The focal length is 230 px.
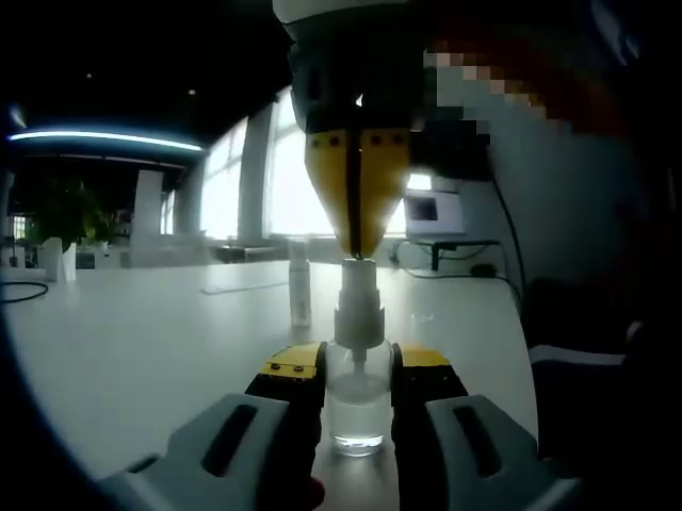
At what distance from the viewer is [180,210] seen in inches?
170.03

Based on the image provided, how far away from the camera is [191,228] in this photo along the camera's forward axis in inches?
151.07

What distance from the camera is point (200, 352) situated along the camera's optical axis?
0.191 meters

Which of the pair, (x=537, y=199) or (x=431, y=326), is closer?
(x=431, y=326)

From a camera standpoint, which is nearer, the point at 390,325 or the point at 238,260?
the point at 390,325

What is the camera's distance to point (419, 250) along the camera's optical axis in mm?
972

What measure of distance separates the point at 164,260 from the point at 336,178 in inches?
47.53

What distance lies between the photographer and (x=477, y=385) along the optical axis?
0.137m

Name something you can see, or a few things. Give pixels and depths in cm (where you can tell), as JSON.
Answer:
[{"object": "clear pump bottle", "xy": [356, 410]}, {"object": "white table", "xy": [127, 341]}, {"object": "small screen", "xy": [432, 211], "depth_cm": 98.5}, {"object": "clear cover", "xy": [299, 282]}]

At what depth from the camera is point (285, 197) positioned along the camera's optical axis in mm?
2153

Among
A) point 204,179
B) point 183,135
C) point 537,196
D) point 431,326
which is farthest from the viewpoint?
point 204,179

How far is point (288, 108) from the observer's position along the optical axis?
2191mm

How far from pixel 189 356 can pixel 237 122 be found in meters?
3.773

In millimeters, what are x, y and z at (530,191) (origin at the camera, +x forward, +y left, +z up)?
(815, -886, 268)

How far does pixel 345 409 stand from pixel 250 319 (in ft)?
0.915

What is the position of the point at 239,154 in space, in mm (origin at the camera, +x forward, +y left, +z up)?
(2775, 1524, 1291)

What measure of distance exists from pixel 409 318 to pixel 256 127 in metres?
3.066

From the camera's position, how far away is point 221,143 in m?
3.187
